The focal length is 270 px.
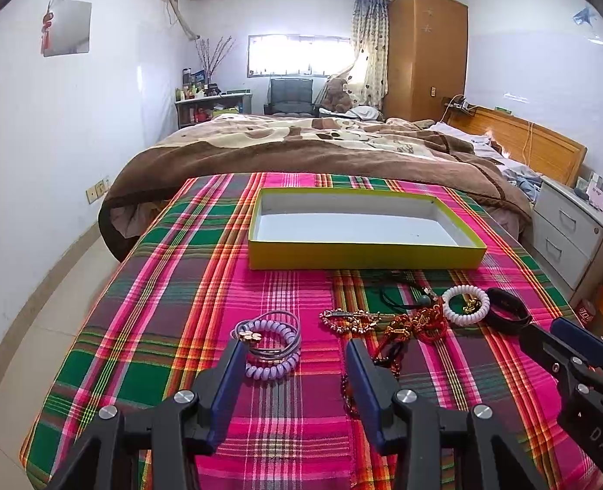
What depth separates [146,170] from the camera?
2.455ft

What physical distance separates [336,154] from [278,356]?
85.2 centimetres

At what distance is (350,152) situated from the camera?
37.59 inches

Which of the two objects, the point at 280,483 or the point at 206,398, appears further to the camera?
the point at 280,483

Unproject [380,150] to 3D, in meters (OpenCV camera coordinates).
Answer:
(0.329, -0.400, 1.040)

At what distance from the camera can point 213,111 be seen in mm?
2399

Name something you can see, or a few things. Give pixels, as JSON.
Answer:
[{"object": "purple coil bracelet", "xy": [269, 346]}]

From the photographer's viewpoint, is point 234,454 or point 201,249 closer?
point 234,454

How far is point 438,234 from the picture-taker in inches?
13.86

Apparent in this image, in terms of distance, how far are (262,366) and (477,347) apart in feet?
0.614

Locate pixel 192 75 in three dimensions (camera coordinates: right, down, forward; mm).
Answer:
(-1180, -1938, 2368)

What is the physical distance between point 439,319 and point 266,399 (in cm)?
16.0

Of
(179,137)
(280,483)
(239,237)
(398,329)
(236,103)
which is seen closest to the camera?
(280,483)

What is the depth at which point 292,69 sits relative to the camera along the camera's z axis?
101.07 inches

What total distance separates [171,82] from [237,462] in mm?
2929

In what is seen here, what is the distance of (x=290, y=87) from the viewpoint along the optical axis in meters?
2.532

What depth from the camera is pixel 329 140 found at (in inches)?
40.76

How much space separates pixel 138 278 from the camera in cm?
24.5
